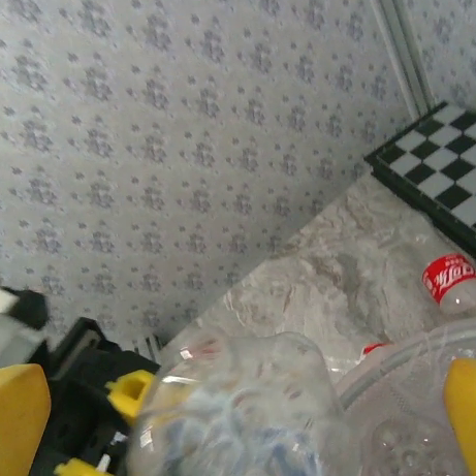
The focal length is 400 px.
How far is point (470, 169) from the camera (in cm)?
60.4
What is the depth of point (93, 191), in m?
0.651
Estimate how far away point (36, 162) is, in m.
0.599
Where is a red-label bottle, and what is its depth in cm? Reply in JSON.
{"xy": [452, 280], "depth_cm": 48.9}
